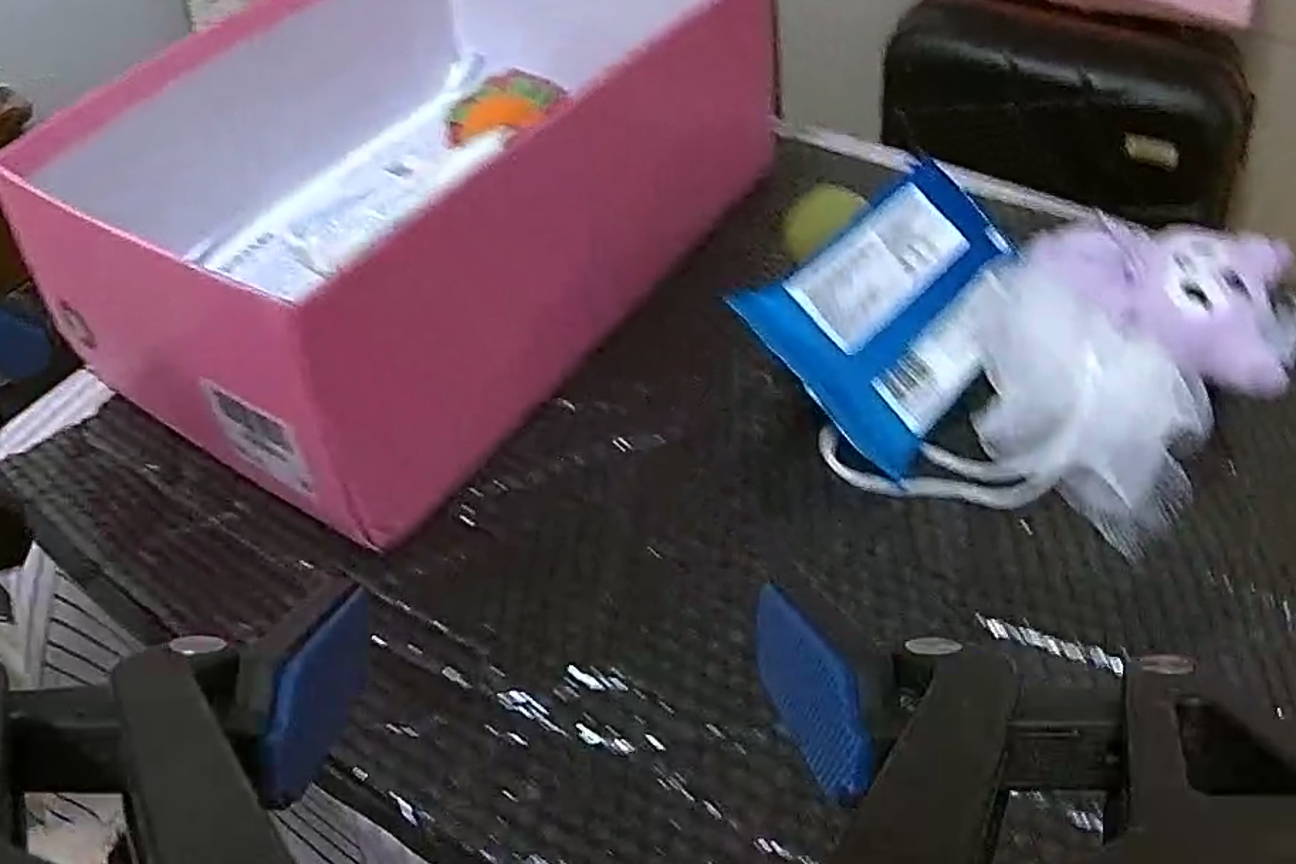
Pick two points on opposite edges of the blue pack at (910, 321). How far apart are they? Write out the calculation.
Physical size ≈ 6.9 cm
Endpoints: (838, 235), (965, 387)
Size in the image = √((965 - 838)² + (387 - 235)²) = 198 px
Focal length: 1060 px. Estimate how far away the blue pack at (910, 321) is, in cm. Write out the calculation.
Depth = focal length × physical size / size in the image = 1060 × 6.9 / 198 = 36.9 cm
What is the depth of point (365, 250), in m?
0.286
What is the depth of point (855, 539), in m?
0.316
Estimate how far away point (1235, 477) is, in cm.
30.6
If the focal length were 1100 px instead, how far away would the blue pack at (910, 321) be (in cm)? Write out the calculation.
Depth = focal length × physical size / size in the image = 1100 × 6.9 / 198 = 38.3 cm
